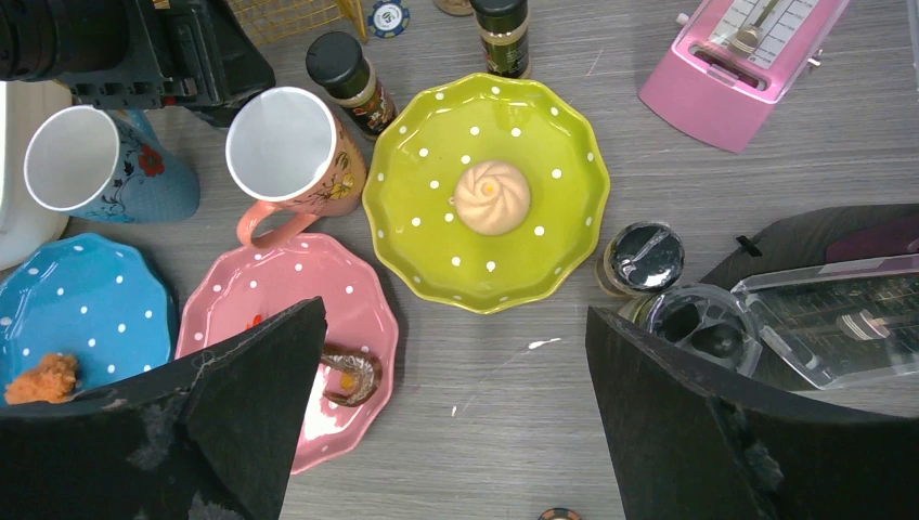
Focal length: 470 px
Toward the blue dotted scalloped plate at 87,308, does the blue mug need to move up or down in the image?
down
Which direction should the gripper move sideways to give the blue mug a wide berth?
right
Looking at this image, is the blue dotted scalloped plate at 87,308 to the left of the gripper? Yes or no?
yes
